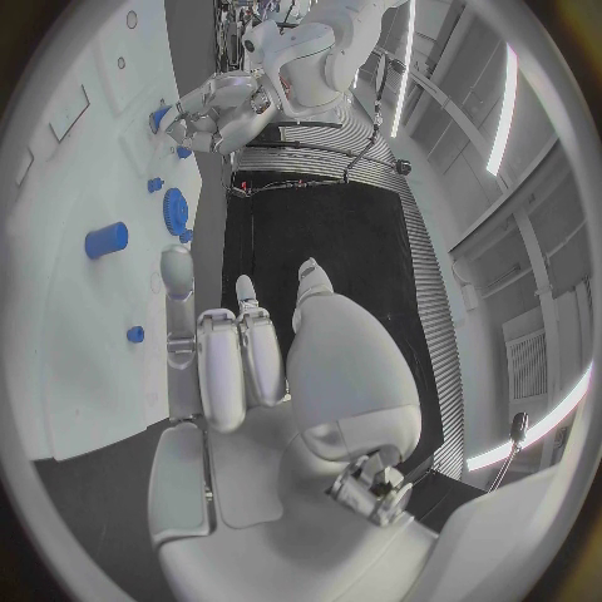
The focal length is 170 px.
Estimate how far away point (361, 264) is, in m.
1.005
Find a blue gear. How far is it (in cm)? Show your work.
Position in the image: (174, 206)
Edge pixels: (175, 188), (175, 235)
Size in pixels = 235 - 188 = 47 px
Real size ~ 5.6 cm
Depth = focal length * real size / size in pixels = 170 * 5.6 / 47 = 20.3 cm
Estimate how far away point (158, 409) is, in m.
0.152
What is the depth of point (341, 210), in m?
1.068
